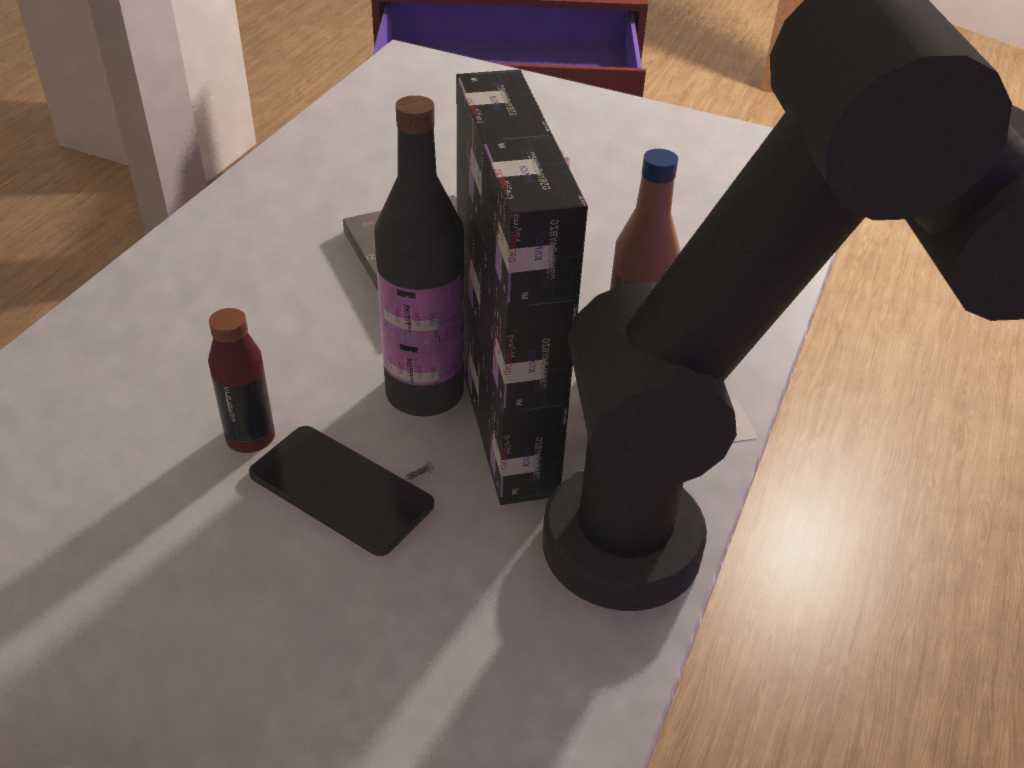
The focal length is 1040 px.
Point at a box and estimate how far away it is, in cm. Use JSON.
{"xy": [517, 279], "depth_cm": 73.5}
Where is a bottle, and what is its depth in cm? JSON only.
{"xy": [420, 274], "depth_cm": 86.5}
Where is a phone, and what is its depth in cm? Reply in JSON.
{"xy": [342, 489], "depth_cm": 89.6}
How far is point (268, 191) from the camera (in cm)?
125.3
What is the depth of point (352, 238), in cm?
116.3
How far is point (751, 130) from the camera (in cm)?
140.2
